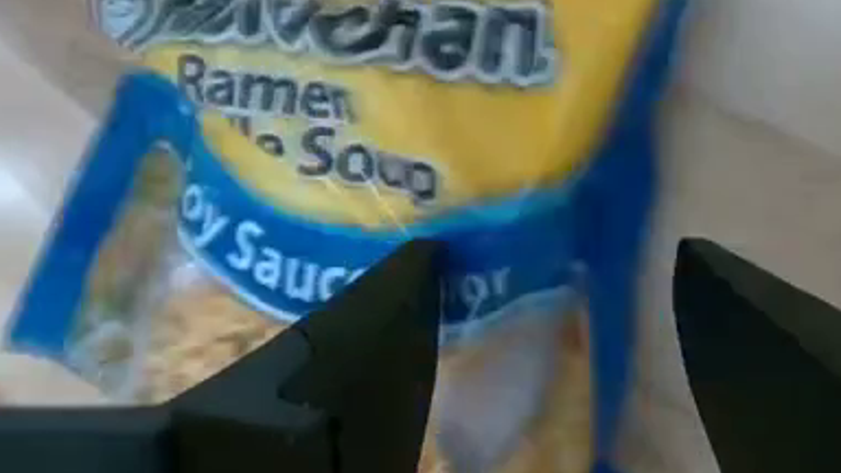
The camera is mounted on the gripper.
To be in line with the blue Maruchan noodle packet, the fingertips should slide 27 millimeters left.
The forward distance from the fingertips along the gripper's axis to the blue Maruchan noodle packet is 12 millimeters.
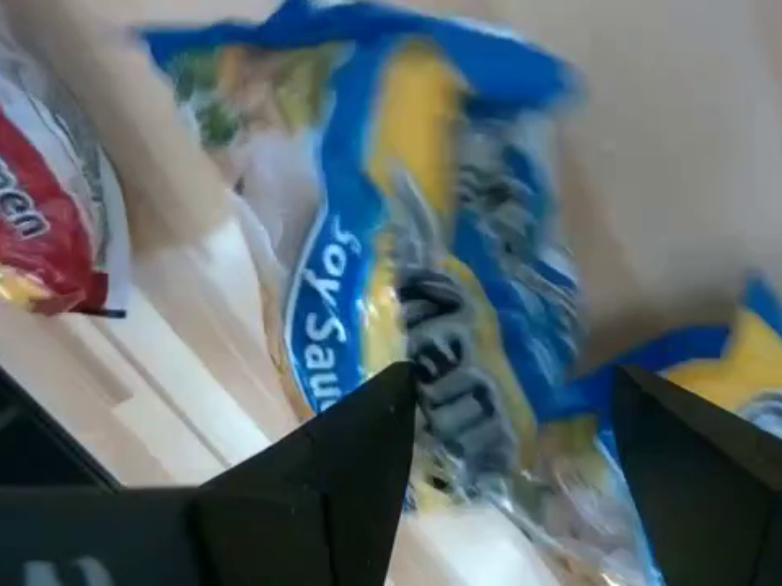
To be in line with the packet seen at 33,236, the fingertips should slide 123 millimeters left.
The forward distance from the fingertips along the gripper's axis to the packet seen at 33,236 is 36 millimeters.
